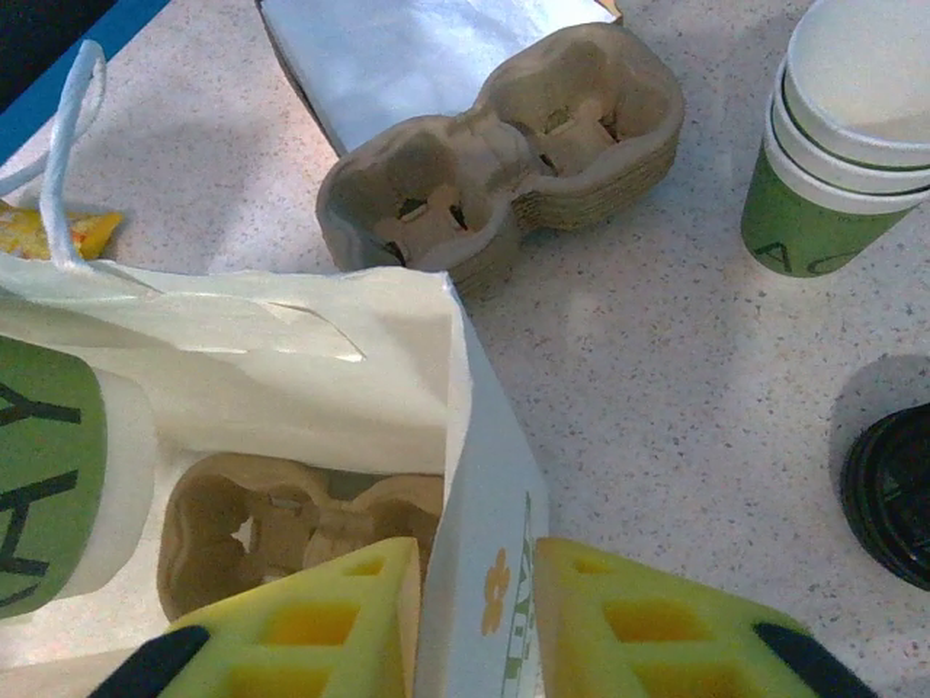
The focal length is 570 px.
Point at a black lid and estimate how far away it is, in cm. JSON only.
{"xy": [887, 471], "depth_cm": 27.5}
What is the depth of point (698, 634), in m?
0.063
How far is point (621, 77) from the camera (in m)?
0.332
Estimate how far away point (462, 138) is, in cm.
33.5
